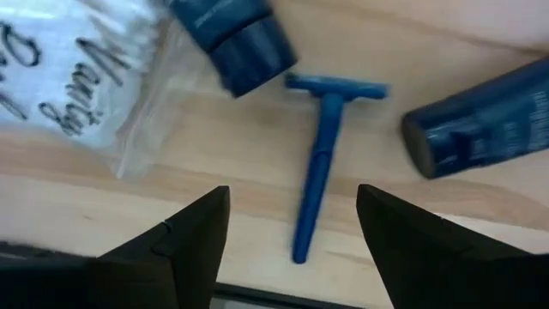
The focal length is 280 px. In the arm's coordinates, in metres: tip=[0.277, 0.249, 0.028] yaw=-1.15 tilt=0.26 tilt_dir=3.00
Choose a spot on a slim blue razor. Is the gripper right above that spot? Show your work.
Slim blue razor: pixel (319, 163)
Spot straight below the gripper: (306, 152)
Gap right in the picture ≈ 0.006 m
Gap up in the picture ≈ -0.003 m
Picture right, in the arm's axes = (cos(yaw), sin(yaw)) = (cos(-1.15), sin(-1.15)) = (0.408, -0.913)
Picture up, in the arm's axes = (-sin(yaw), cos(yaw)) = (0.913, 0.408)
Move = gap right × picture right + gap up × picture up = 0.006 × (0.408, -0.913) + (-0.003) × (0.913, 0.408) = (0.000, -0.007) m
Goal = tip + move = (0.277, 0.249) + (0.000, -0.007) = (0.277, 0.242) m
Length of the move = √(0.000² + (-0.007)²) = 0.007 m
Lined up (within 0.02 m)? 0.007 < 0.02, so yes
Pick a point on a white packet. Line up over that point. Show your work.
White packet: pixel (69, 77)
Spot straight below the gripper: (306, 152)
Gap right in the picture ≈ -0.091 m
Gap up in the picture ≈ 0.042 m
Picture right, in the arm's axes = (cos(yaw), sin(yaw)) = (cos(-1.15), sin(-1.15)) = (0.408, -0.913)
Picture up, in the arm's axes = (-sin(yaw), cos(yaw)) = (0.913, 0.408)
Move = gap right × picture right + gap up × picture up = -0.091 × (0.408, -0.913) + 0.042 × (0.913, 0.408) = (0.001, 0.100) m
Goal = tip + move = (0.277, 0.249) + (0.001, 0.100) = (0.278, 0.349) m
Length of the move = √(0.001² + 0.100²) = 0.100 m
Lined up before moving (within 0.02 m)? 0.100 ≥ 0.02, so no
